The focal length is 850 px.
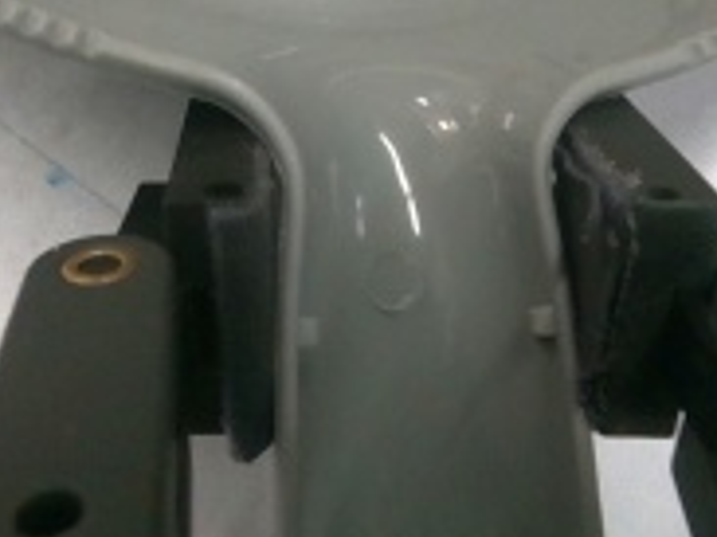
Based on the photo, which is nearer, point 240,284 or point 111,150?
point 240,284

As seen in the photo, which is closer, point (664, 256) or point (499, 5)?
point (664, 256)

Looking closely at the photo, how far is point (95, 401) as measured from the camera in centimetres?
6.3

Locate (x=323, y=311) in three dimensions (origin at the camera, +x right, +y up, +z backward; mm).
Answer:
(-4, -4, -90)

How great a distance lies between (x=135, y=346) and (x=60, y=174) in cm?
4.7

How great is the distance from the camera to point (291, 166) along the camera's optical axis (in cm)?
9.3

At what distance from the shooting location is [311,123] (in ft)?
0.33

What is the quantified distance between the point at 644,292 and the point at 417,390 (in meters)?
0.02

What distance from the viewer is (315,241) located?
0.09m

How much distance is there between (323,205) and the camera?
9.5 centimetres

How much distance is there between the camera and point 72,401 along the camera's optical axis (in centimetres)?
6.3

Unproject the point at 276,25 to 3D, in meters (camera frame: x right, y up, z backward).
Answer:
(-0.010, 0.030, -0.104)

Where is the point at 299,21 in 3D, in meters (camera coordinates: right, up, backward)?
(-0.007, 0.031, -0.105)

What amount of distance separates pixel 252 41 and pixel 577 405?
0.186 feet

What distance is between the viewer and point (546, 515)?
0.275 ft

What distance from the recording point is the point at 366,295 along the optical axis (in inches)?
3.55

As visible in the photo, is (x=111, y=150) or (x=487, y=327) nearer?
(x=487, y=327)

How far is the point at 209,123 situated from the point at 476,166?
3.1 centimetres

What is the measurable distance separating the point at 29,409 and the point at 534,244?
0.05 m

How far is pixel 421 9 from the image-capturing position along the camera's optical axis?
0.356ft
